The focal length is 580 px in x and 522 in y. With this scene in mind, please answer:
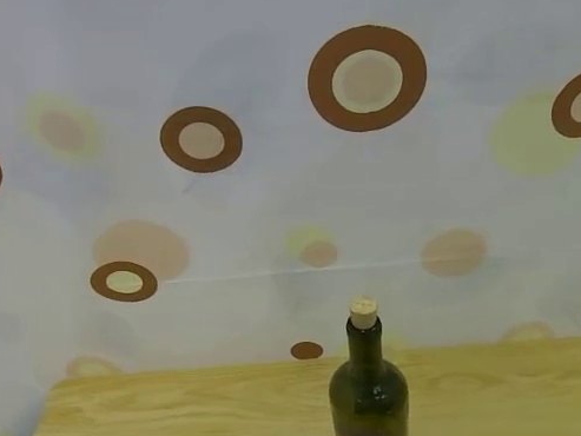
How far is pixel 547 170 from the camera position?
57.7 centimetres

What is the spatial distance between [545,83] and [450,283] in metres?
0.270

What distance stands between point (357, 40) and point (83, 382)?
60.5 cm

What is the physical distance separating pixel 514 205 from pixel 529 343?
9.91 inches

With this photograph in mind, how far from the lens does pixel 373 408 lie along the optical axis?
0.505 meters

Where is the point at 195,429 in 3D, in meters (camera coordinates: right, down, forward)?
(-0.119, 0.292, 0.701)

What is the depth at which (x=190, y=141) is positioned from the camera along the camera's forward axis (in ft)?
1.828

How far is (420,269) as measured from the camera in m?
0.664

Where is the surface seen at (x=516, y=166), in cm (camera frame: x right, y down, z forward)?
(22.0, -5.5, 57.1)

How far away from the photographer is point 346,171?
572 mm

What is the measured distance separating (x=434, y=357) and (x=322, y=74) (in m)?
0.449

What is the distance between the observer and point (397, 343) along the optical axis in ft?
2.529

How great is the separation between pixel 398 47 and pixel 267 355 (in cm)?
46.6

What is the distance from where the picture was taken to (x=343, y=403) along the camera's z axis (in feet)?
1.699

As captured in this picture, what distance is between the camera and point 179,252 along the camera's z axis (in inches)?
25.63

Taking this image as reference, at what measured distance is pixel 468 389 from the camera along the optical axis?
27.72 inches

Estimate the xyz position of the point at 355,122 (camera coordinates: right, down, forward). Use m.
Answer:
(0.059, -0.094, 0.539)

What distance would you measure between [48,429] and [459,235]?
0.577m
